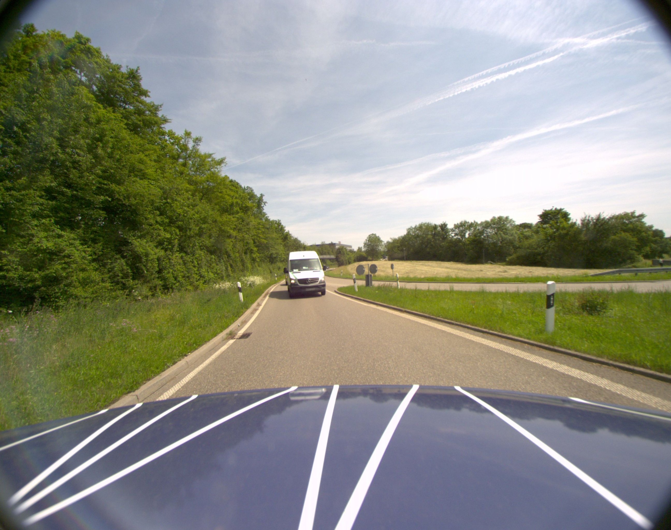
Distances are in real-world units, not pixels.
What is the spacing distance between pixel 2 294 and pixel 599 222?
176 feet

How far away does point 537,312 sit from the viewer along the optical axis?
6.20 meters

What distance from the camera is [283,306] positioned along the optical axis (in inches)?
409

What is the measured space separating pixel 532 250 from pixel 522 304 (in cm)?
3858

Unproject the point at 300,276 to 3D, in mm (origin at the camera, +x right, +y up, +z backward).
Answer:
(-1904, -473, -12209)

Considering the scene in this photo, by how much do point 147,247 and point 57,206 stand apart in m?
3.74

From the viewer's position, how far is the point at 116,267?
11355 millimetres

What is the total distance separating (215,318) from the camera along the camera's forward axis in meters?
7.64

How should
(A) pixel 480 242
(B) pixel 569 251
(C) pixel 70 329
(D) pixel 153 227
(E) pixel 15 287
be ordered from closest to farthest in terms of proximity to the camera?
1. (C) pixel 70 329
2. (E) pixel 15 287
3. (D) pixel 153 227
4. (B) pixel 569 251
5. (A) pixel 480 242

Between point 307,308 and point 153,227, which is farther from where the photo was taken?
point 153,227

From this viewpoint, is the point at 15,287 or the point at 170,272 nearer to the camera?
the point at 15,287

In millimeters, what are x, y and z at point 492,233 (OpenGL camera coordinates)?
(31369, 6816, -47436)

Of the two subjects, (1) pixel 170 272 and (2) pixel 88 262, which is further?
(1) pixel 170 272

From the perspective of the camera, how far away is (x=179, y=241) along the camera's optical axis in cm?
1559

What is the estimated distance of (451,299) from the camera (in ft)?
33.5

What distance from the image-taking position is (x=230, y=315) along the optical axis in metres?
7.62

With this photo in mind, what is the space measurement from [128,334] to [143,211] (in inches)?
358

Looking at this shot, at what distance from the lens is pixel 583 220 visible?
34.1m

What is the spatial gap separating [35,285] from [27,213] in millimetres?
2365

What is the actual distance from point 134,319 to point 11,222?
5947mm

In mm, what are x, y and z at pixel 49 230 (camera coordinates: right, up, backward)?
(-10021, 1275, -8203)

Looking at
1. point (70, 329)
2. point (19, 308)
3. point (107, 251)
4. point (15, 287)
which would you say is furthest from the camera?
point (107, 251)

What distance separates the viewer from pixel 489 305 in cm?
844
